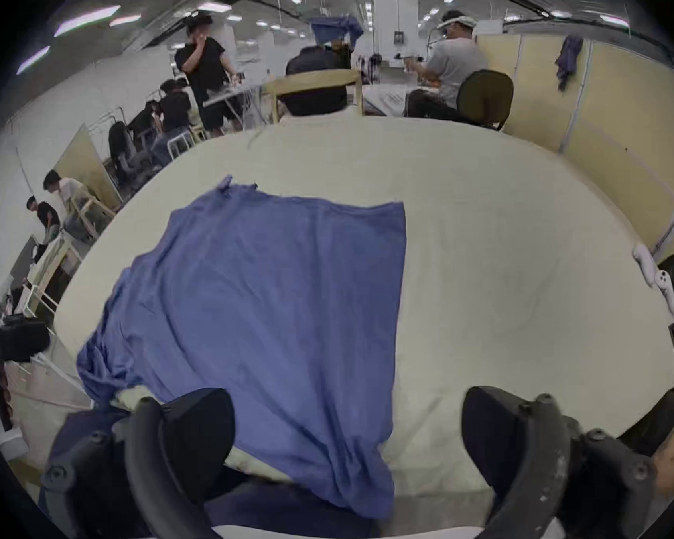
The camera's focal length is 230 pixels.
Of the spot at column 347, row 429 and the spot at column 219, row 361, the lower depth value goes to the spot at column 347, row 429.
As for the spot at column 255, row 317 and the spot at column 265, row 199, the farther away is the spot at column 265, row 199.
The spot at column 430, row 110 is at a depth of 50.8 in.
The spot at column 347, row 429 and the spot at column 423, row 284 sit about 7.5 in from each other.
Seen from the camera, of the spot at column 257, row 205 and the spot at column 423, row 284 the further one is the spot at column 257, row 205.
As the crow flies, the spot at column 265, row 199 to the spot at column 255, row 317 is 10.9 in.
